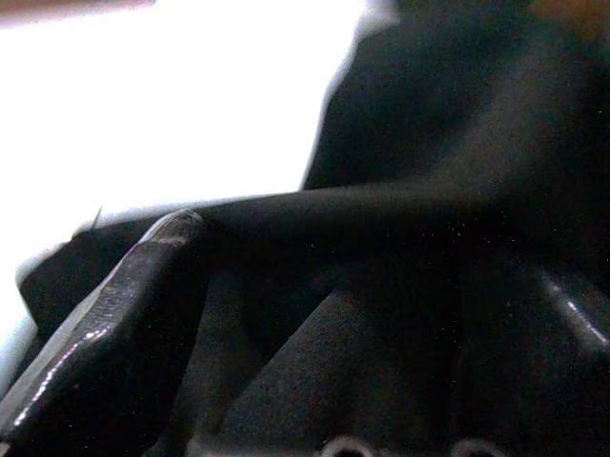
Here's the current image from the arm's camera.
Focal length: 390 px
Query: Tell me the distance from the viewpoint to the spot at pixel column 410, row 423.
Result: roughly 7.6 centimeters
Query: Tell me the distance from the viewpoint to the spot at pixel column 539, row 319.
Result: roughly 6.3 centimeters
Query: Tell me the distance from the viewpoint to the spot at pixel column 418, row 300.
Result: roughly 8.7 centimeters
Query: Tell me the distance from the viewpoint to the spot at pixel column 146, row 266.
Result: roughly 6.4 centimeters
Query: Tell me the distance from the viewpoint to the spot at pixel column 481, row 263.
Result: roughly 7.7 centimeters
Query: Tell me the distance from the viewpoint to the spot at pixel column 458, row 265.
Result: roughly 8.2 centimeters
